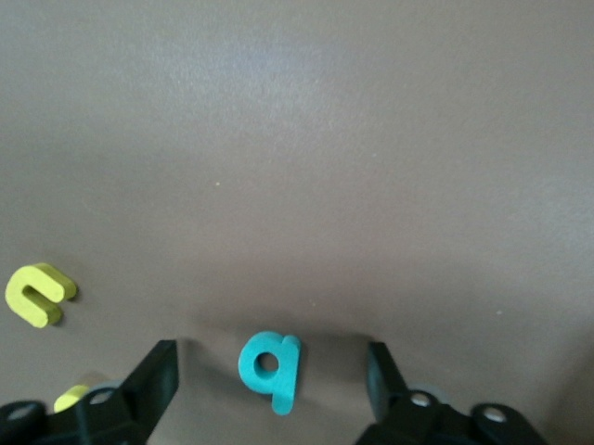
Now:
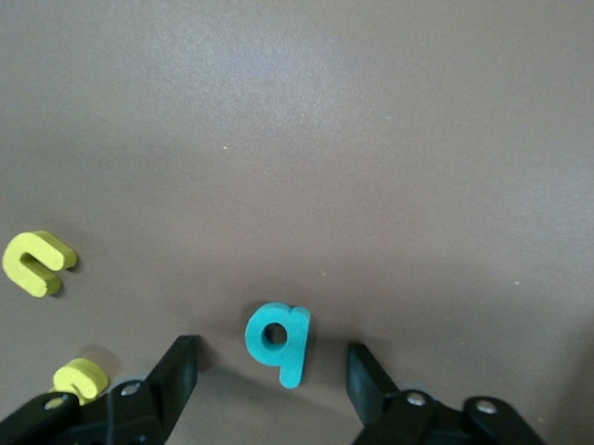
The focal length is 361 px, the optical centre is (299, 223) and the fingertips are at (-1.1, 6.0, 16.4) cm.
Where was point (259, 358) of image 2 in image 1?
[252, 386]
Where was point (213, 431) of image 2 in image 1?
out of view
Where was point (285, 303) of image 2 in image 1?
[277, 332]
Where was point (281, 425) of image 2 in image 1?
out of view
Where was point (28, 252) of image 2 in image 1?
[29, 285]
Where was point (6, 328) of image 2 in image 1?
[9, 357]
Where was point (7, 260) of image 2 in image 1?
[10, 292]
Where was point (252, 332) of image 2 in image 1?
[246, 360]
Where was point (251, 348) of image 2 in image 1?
[244, 375]
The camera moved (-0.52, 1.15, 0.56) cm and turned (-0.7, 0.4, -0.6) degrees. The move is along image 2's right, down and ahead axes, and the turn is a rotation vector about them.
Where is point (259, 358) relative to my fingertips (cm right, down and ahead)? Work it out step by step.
Same point in image 1: (252, 386)
Lens distortion: small
With the camera's turn undone = (252, 386) rotated by (0.7, -0.4, 0.6) degrees = (248, 380)
Shift in y = 380 - 358 = 22 px
Pixels from centre = 380 - 223 = 157 px
Depth = (focal length × move down - pixels from centre × move ahead) / shift = (361 × 1.15 - 157 × 0.56) / 22 = (415.15 - 87.92) / 22 = 327.23 / 22 = 14.9 cm
Right of the camera = (x - centre x) × depth / focal length = (259 - 299) × 14.9 / 361 = -1.7 cm
Down from the camera = (y - centre y) × depth / focal length = (358 - 223) × 14.9 / 361 = 5.6 cm
From the fingertips = (right, down, depth) - fingertips = (-1.7, 5.6, 14.9) - (-1.1, 6.0, 16.4) = (-0.6, -0.4, -1.5) cm
Would closing now pinch that exact spot? yes
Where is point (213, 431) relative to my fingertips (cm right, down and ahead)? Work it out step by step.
Same point in image 1: out of view, so can't triangulate
Depth by eye ≈ 15.6 cm
Right of the camera = (x - centre x) × depth / focal length = (213 - 299) × 15.6 / 361 = -3.7 cm
Down from the camera = (y - centre y) × depth / focal length = (431 - 223) × 15.6 / 361 = 9.0 cm
From the fingertips = (right, down, depth) - fingertips = (-3.7, 9.0, 15.6) - (-1.1, 6.0, 16.4) = (-2.6, 3.0, -0.8) cm
Would closing now pinch that exact spot? no
